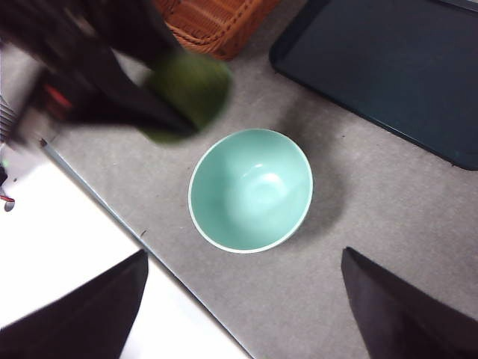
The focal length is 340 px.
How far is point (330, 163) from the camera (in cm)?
35.0
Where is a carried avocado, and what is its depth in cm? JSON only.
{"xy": [187, 94], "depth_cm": 19.2}
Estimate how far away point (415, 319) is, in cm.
7.8
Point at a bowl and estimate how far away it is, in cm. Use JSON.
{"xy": [250, 189], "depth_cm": 36.4}
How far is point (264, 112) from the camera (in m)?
0.395
